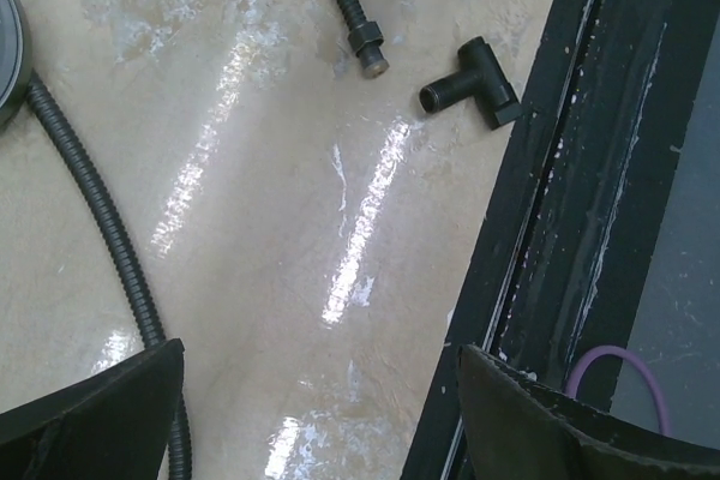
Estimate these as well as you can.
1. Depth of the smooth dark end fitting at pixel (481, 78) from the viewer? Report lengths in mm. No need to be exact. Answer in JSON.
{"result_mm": 331}
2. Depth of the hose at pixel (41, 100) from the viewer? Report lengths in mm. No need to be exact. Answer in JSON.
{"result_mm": 263}
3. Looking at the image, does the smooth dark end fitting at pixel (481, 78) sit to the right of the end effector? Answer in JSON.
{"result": true}
